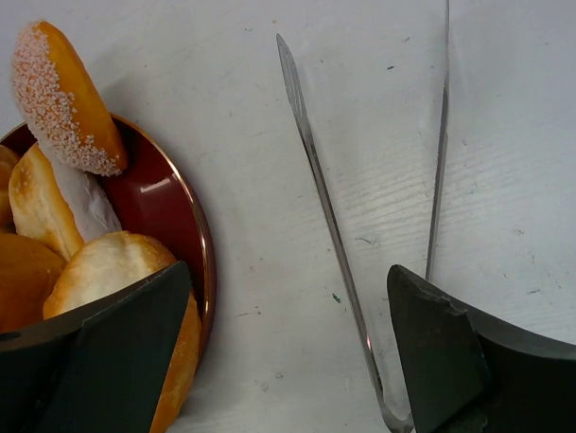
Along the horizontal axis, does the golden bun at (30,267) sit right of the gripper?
no
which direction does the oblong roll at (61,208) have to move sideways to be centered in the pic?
right
